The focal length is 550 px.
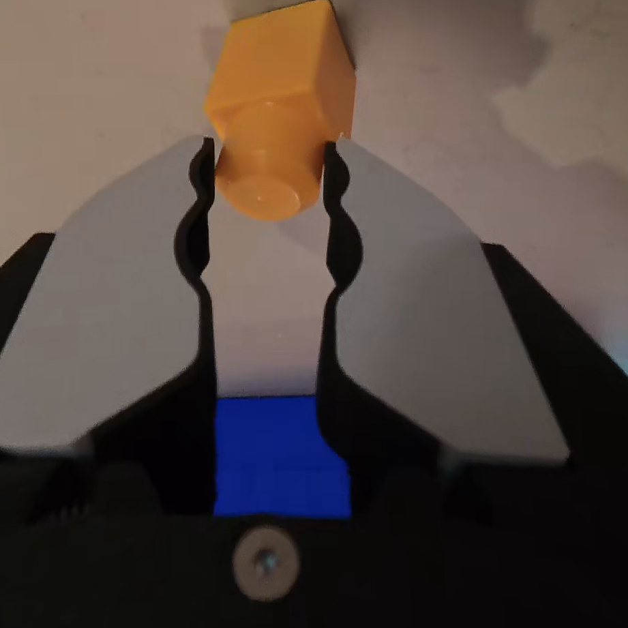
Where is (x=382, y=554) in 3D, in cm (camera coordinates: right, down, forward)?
(0.6, 2.0, 5.8)

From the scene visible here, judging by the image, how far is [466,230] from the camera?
0.10 m

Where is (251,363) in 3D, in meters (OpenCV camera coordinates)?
(-0.044, 0.027, 0.384)

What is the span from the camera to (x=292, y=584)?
2.20 inches

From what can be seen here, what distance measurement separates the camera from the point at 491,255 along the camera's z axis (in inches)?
3.69

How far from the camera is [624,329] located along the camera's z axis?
12.27 inches

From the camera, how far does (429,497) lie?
65mm

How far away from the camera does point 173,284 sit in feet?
0.27

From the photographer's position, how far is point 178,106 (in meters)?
0.18

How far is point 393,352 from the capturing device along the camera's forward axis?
78mm

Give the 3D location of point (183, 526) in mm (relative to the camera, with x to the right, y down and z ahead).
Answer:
(-13, 19, 57)

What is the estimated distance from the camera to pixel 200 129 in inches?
7.44
